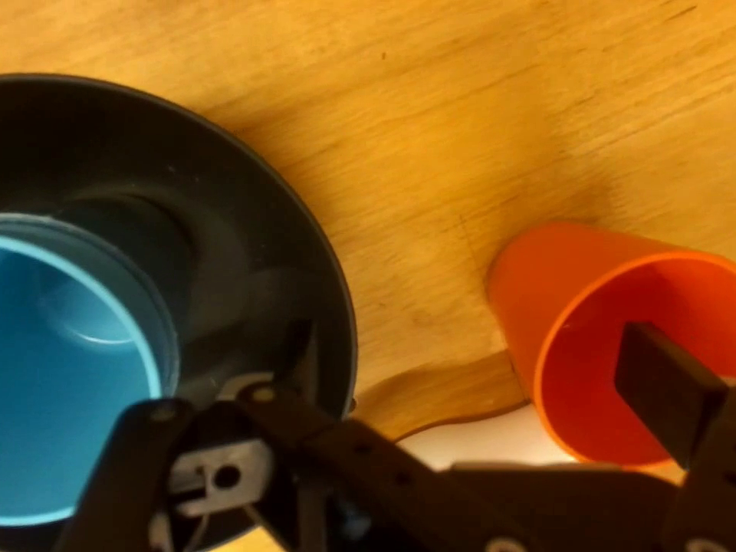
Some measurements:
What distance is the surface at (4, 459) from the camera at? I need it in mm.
Approx. 157 millimetres
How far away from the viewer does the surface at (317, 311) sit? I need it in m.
Approx. 0.20 metres
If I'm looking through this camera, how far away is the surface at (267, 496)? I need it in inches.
Approx. 5 inches
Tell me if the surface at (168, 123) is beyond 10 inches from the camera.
No
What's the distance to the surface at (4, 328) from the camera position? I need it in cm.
Approx. 19 centimetres
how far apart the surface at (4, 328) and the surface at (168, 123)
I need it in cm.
Approx. 9 centimetres
